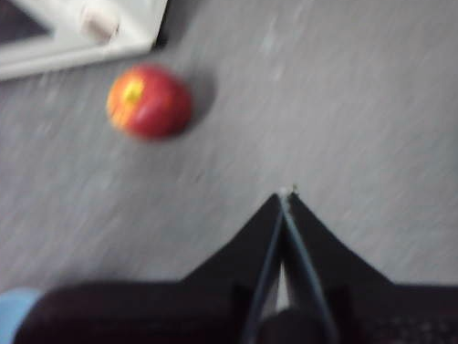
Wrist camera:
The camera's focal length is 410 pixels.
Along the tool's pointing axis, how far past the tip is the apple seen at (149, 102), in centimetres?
24
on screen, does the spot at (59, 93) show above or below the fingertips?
above
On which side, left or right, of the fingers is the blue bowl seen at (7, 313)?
left
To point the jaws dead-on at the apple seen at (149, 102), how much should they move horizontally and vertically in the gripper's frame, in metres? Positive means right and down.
[-0.12, 0.05]
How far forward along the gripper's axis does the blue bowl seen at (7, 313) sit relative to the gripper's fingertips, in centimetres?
14
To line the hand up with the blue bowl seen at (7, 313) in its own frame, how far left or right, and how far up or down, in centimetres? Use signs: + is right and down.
[-23, 19]
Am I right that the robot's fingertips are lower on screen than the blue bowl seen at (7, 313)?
no
